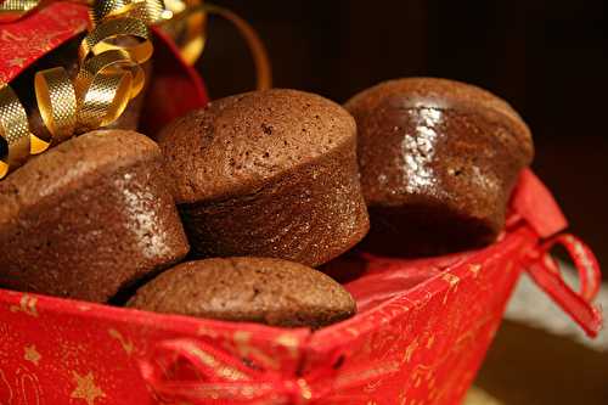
**Estimate depth: the shiny gold ribbon loop at (x=55, y=106).**
390 mm

**Estimate the true distance between the chocolate muffin at (x=248, y=292) and the shiny gold ribbon loop at (x=55, y=106).**
105 mm

**Judging by depth only, is pixel (x=504, y=147) nearer to the viewer than pixel (x=156, y=335)? True or false?**
false

**Pick the nearer of pixel (x=193, y=38) and pixel (x=18, y=214).**
pixel (x=18, y=214)

**Tell me how far into the scene the chocolate muffin at (x=248, y=292) sits, measured from the camera.**
343 mm

**What's the distance to the ribbon bow at (x=240, y=377) from the camera position?**
319 mm

**In three-dimensional space, how far apart are the ribbon bow at (x=240, y=377) and pixel (x=156, y=335)?**
29 mm

